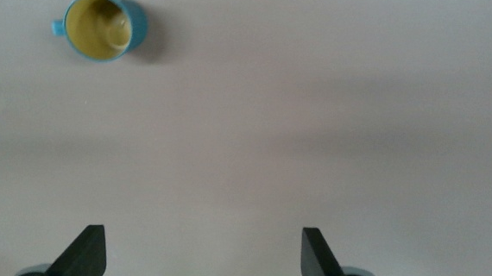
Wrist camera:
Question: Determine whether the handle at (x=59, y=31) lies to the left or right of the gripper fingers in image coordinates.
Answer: left

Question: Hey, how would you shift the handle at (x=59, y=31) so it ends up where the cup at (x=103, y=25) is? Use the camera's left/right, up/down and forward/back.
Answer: right 2.9 cm / up 2.6 cm / forward 7.1 cm

